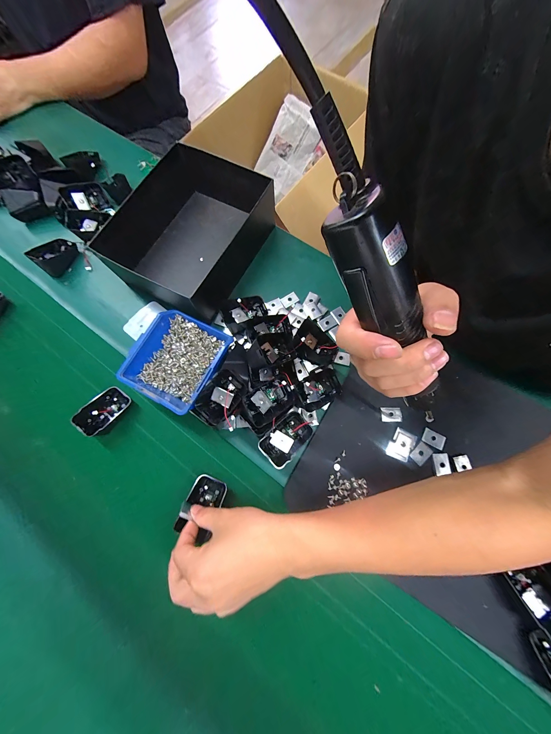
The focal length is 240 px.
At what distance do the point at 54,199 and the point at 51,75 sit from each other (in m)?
0.346

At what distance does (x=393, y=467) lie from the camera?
0.323 m

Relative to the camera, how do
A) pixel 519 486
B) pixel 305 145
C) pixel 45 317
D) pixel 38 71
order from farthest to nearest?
pixel 305 145 → pixel 38 71 → pixel 45 317 → pixel 519 486

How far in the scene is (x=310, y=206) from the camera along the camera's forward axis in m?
0.656

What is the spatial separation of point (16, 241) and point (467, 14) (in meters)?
0.663

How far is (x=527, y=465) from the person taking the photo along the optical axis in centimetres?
20.6

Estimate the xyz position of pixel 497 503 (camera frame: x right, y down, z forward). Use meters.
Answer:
(0.180, 0.111, 0.197)

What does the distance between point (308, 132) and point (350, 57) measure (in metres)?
1.744

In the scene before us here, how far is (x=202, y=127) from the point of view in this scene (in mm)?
708

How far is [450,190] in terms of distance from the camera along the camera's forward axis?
204 mm

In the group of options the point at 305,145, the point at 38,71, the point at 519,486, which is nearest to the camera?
the point at 519,486

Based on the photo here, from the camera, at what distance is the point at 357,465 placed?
1.077 ft

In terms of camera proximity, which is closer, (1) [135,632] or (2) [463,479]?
(2) [463,479]

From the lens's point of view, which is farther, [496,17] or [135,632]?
[135,632]

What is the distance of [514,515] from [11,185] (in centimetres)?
84.4

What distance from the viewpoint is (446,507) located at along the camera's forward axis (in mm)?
207

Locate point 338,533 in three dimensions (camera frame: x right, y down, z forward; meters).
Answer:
(0.056, 0.147, 0.215)

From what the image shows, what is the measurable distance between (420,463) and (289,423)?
180mm

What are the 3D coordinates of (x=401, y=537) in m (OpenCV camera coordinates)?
(0.105, 0.141, 0.202)

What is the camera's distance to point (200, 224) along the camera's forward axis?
45.7 cm

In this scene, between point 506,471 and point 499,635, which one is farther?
point 499,635

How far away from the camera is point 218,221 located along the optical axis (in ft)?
1.502

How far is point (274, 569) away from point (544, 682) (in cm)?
32.8
